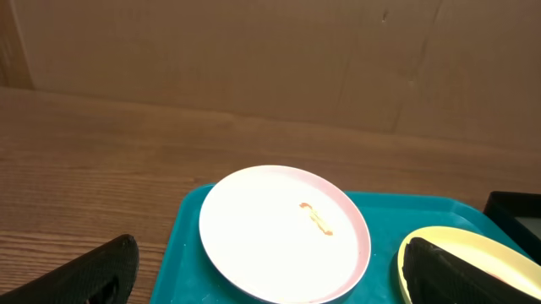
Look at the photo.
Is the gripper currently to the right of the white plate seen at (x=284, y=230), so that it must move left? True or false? false
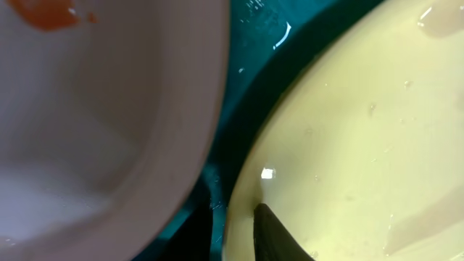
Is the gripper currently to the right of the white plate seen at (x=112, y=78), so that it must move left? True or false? true
